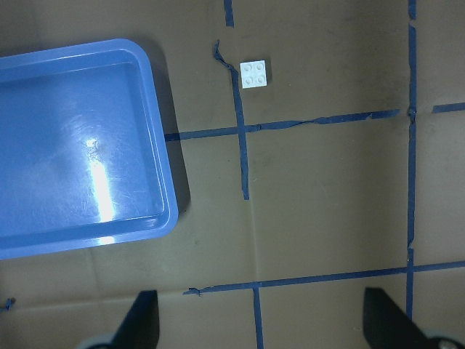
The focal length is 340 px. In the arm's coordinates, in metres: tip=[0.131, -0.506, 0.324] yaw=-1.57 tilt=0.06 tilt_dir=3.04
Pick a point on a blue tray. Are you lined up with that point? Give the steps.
Blue tray: pixel (86, 182)
Spot straight below the gripper: (244, 179)
Error right in the picture ≈ -0.227 m
Error up in the picture ≈ 0.001 m
Picture right, in the arm's axes = (cos(yaw), sin(yaw)) = (cos(-1.57), sin(-1.57)) = (0.001, -1.000)
Picture up, in the arm's axes = (-sin(yaw), cos(yaw)) = (1.000, 0.001)
Move = error right · picture right + error up · picture up = -0.227 · (0.001, -1.000) + 0.001 · (1.000, 0.001) = (0.001, 0.227) m
New position = tip + move = (0.131, -0.506) + (0.001, 0.227) = (0.132, -0.279) m
Length of the move = √(0.001² + 0.227²) = 0.227 m
Lined up (within 0.02 m)? 0.227 ≥ 0.02, so no
